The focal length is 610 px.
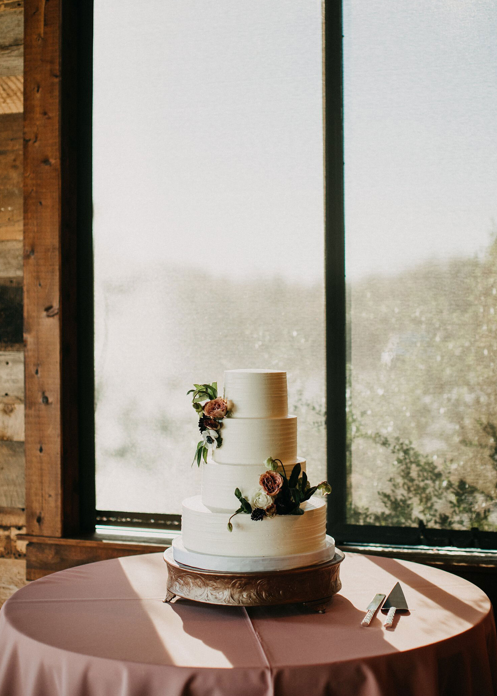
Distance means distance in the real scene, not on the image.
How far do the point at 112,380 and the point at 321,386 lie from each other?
0.86 metres

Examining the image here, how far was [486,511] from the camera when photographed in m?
2.17

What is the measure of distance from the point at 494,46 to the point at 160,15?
132cm

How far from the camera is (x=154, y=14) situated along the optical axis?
253 cm

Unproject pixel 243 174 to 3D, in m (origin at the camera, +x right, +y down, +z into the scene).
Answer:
(-0.02, -0.69, 2.44)

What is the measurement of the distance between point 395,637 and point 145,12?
2.48 meters

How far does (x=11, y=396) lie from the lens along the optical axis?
2510mm

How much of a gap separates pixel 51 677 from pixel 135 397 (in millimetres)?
1418

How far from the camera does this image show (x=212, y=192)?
2.46 metres

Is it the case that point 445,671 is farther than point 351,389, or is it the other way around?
point 351,389

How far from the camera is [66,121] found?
2.48 metres

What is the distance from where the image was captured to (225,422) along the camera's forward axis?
4.83 feet

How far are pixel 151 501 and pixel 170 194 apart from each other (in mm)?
1252

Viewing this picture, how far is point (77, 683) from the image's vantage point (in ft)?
3.66

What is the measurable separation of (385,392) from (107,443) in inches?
45.2

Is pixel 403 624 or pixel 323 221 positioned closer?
pixel 403 624

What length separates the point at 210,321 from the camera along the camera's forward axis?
8.05 ft

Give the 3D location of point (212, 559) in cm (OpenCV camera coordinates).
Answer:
(-8, 48, 138)

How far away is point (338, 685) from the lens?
3.54 feet

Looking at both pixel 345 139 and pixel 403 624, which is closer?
pixel 403 624

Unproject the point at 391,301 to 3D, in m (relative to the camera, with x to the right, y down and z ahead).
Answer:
(0.53, -0.17, 2.28)
